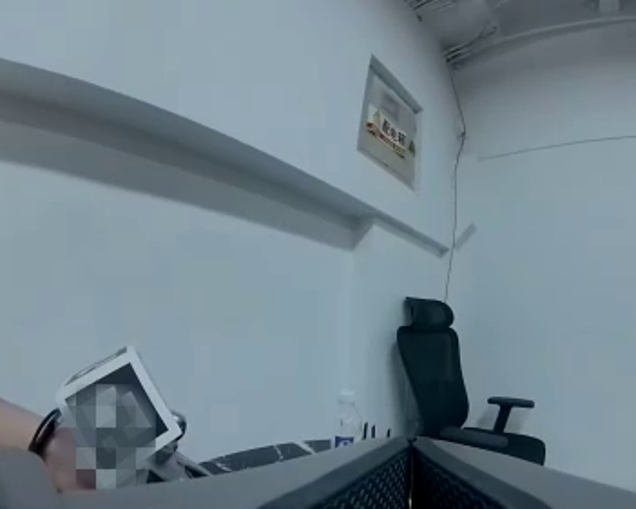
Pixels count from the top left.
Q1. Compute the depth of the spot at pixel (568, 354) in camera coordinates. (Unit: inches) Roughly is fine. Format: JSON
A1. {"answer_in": 35}

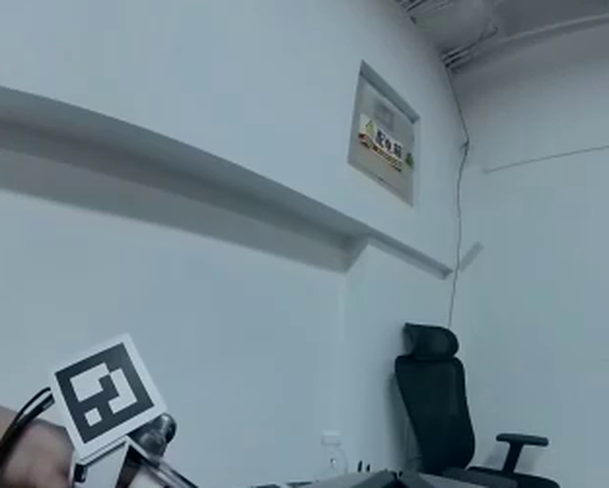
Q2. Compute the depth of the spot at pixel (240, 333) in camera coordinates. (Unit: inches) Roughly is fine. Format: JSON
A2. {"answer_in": 35}

